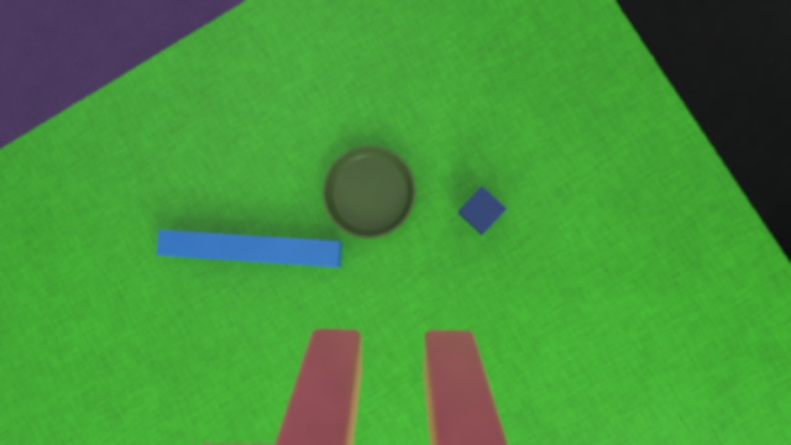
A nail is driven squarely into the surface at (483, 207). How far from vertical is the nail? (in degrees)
0°
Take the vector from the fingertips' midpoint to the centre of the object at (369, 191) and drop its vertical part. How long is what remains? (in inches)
3.6 inches
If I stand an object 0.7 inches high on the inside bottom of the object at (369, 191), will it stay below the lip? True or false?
False
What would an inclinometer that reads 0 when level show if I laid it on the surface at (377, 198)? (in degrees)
0°
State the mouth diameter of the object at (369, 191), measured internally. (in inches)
2.5 inches
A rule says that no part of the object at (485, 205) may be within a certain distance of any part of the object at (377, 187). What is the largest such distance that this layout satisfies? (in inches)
1.3 inches
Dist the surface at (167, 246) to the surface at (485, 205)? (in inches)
9.1 inches
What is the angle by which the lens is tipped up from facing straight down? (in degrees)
7°
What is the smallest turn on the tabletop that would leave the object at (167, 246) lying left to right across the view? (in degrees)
4°
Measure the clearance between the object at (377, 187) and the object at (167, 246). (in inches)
0.3 inches
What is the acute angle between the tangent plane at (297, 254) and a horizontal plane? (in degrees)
0°
